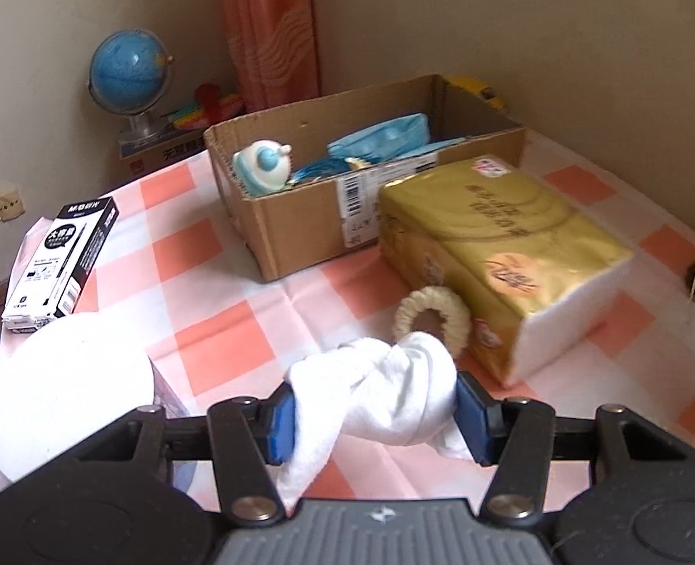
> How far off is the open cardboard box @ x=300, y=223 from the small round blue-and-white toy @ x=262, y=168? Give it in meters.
0.077 meters
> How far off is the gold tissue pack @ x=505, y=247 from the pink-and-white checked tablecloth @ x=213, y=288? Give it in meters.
0.200 meters
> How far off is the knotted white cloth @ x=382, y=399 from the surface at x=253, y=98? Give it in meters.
0.899 meters
